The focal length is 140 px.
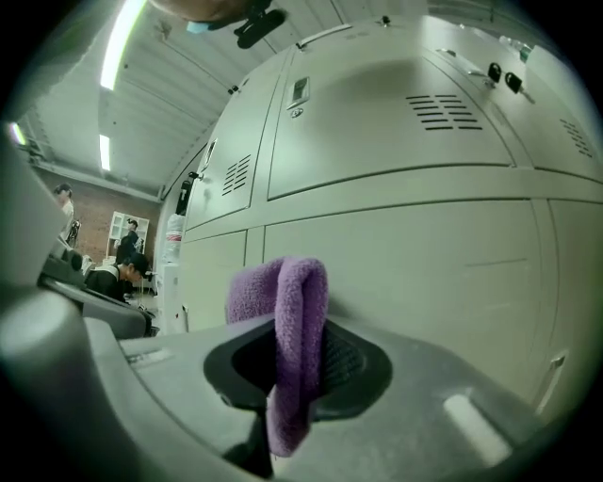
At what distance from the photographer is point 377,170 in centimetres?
10.5

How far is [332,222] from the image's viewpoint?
119 millimetres

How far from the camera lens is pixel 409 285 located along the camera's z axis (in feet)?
0.270

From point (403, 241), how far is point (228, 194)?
0.245 m

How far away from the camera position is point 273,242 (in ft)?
0.481

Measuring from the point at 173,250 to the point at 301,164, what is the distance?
1507mm

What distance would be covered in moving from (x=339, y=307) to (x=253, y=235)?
0.121 meters

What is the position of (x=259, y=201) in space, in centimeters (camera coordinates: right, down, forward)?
(-5.4, -4.8, 16.9)

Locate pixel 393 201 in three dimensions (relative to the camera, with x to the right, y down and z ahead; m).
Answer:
(0.069, -0.029, 0.096)

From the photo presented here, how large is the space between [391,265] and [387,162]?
0.086 meters

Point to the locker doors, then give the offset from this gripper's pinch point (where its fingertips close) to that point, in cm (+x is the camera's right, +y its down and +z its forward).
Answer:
(404,217), offset (8.1, -6.9, -1.6)

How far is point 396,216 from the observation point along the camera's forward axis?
0.094m

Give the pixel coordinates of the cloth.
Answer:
[288, 324]

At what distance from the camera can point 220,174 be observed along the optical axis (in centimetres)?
24.9

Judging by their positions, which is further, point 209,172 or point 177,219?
point 177,219

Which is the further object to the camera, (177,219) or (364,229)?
(177,219)

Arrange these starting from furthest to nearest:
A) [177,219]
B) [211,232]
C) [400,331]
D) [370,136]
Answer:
[177,219]
[211,232]
[370,136]
[400,331]

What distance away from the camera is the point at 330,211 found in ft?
0.397

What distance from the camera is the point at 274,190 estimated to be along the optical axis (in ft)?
0.523
